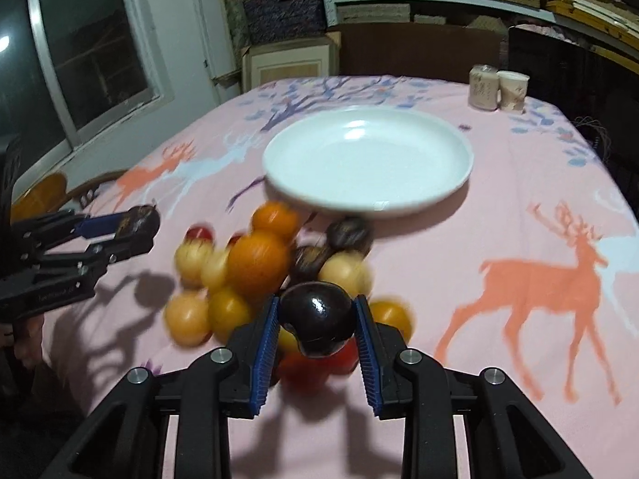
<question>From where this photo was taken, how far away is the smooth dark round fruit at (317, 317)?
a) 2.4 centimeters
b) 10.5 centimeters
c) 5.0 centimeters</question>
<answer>b)</answer>
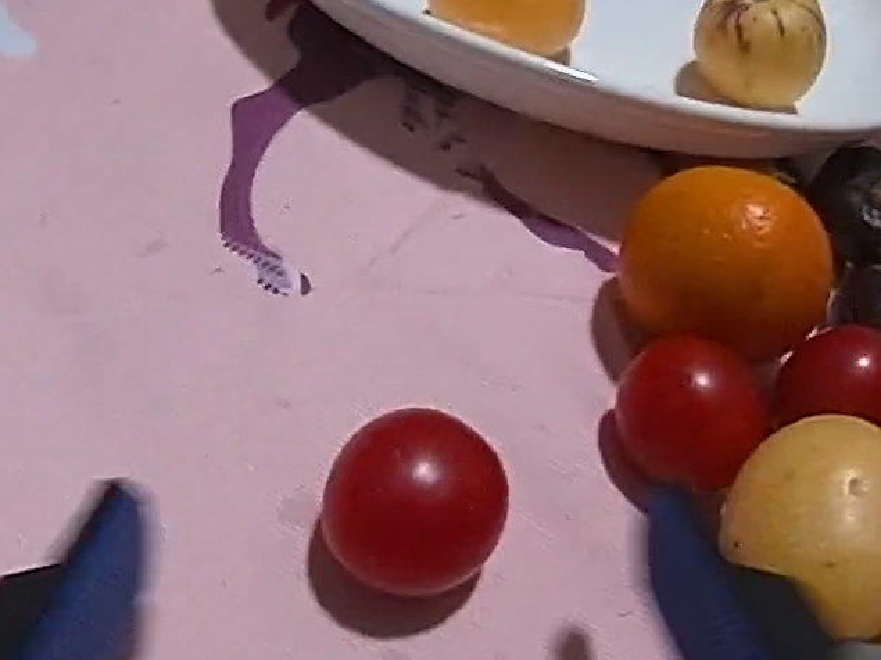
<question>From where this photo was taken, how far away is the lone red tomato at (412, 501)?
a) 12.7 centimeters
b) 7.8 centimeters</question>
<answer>a)</answer>
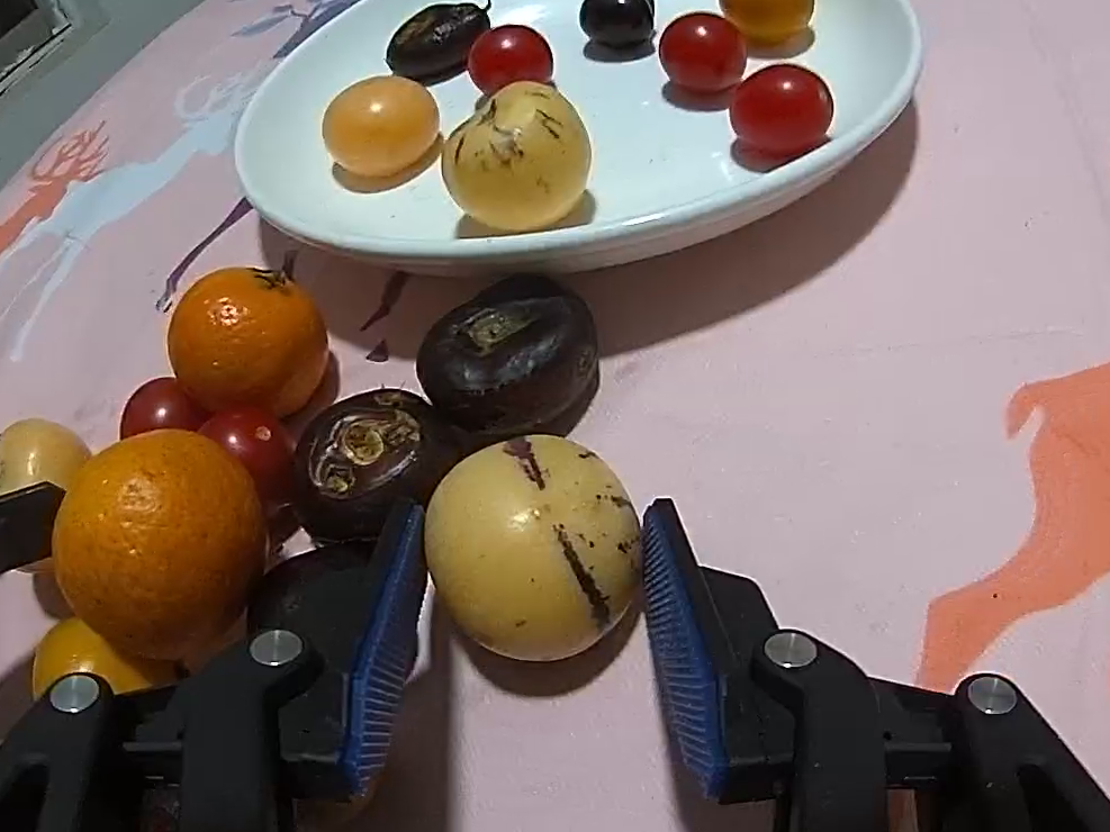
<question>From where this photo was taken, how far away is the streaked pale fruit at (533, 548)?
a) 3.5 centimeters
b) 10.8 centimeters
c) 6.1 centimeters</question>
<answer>b)</answer>
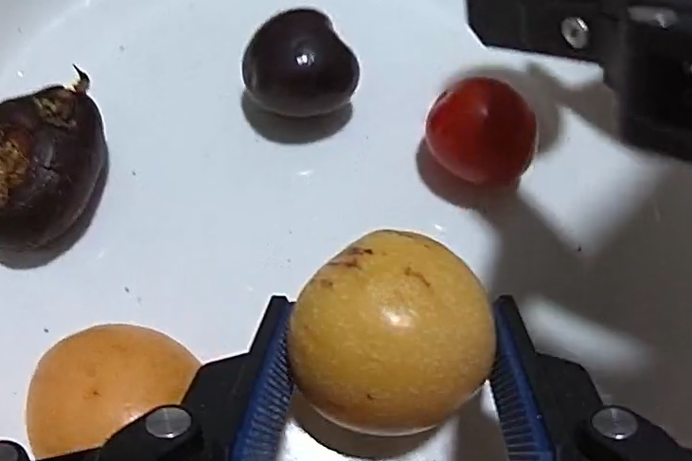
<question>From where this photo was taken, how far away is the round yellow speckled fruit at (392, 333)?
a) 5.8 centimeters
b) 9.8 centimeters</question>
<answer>b)</answer>
